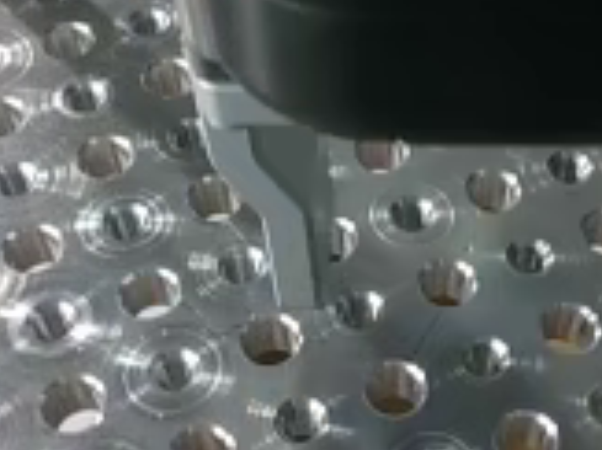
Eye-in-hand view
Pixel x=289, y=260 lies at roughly 157 mm from the camera.
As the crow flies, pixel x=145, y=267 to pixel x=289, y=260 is 29 mm.
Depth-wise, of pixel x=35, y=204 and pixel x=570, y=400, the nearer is pixel x=570, y=400.
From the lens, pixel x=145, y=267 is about 176 mm away.
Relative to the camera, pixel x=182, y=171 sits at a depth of 187 mm.
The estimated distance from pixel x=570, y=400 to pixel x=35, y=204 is 89 mm.
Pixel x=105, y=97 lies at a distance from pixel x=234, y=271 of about 43 mm.
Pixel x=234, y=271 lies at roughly 174 mm from the camera.
